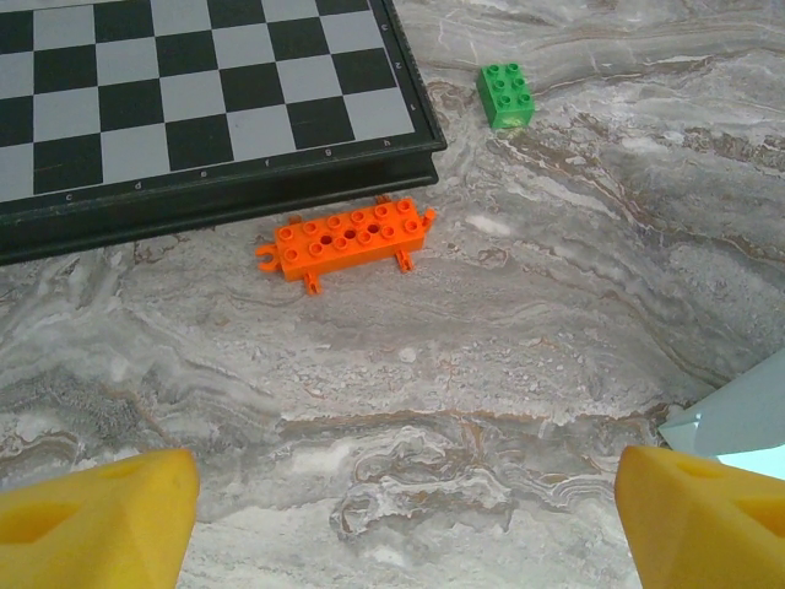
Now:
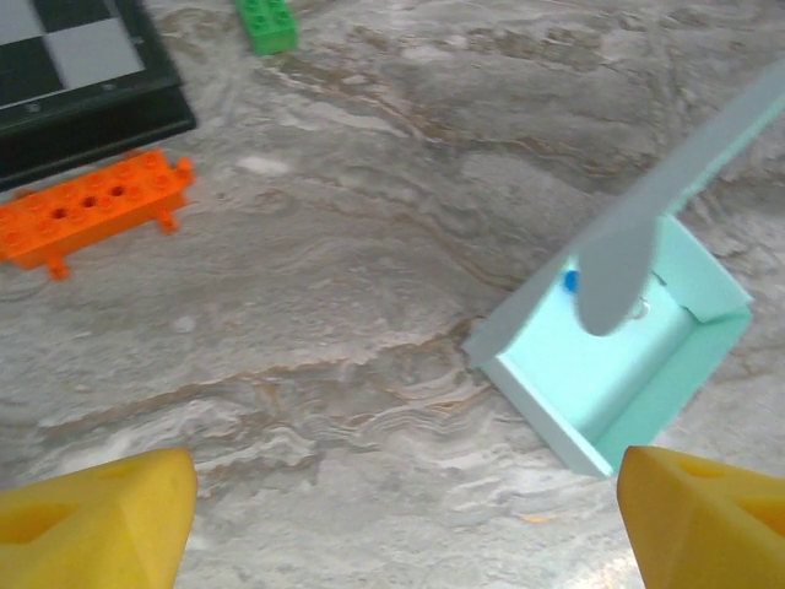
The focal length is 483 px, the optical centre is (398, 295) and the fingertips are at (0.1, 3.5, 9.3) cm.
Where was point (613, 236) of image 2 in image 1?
out of view
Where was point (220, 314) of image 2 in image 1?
[438, 352]
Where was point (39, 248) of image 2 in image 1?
[307, 266]
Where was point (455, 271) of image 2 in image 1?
[657, 355]
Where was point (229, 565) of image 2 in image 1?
[422, 587]
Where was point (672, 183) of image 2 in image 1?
out of view
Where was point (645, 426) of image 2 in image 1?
out of view
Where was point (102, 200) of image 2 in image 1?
[361, 235]
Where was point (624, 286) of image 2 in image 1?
out of view
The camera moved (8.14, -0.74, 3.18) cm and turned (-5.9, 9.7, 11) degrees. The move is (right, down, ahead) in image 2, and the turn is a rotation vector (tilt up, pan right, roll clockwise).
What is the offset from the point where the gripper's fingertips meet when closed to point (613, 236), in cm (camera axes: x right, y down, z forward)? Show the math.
Same point in image 1: out of view, so can't triangulate
Estimated depth ≈ 15.1 cm
Right of the camera = (x - centre x) · depth / focal length = (613 - 398) · 15.1 / 483 = 6.7 cm
Down from the camera = (y - centre y) · depth / focal length = (236 - 295) · 15.1 / 483 = -1.8 cm
From the fingertips = (right, down, depth) - fingertips = (6.7, -1.8, 15.1) - (0.1, 3.5, 9.3) = (6.6, -5.3, 5.8) cm
Would the fingertips close on that exact spot? no
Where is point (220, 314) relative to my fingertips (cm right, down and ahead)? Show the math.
Same point in image 1: (438, 352)
Lens distortion: small
Corrected for the turn = (438, 352) rotated by (5.9, -9.7, -11) degrees = (362, 301)
Disparity in x = 362 - 220 = 142 px
Pixels from centre = 362 - 398 = -36 px
Depth = (focal length · move right - pixels from centre · move ahead) / disparity = (483 · 8.14 - (-36) · 3.18) / 142 = (3931.62 - (-114.48)) / 142 = 4046.1 / 142 = 28.5 cm
Right of the camera = (x - centre x) · depth / focal length = (220 - 398) · 28.5 / 483 = -10.5 cm
Down from the camera = (y - centre y) · depth / focal length = (314 - 295) · 28.5 / 483 = 1.1 cm
From the fingertips = (right, down, depth) - fingertips = (-10.5, 1.1, 28.5) - (0.1, 3.5, 9.3) = (-10.6, -2.4, 19.2) cm
Would the fingertips close on that exact spot? no
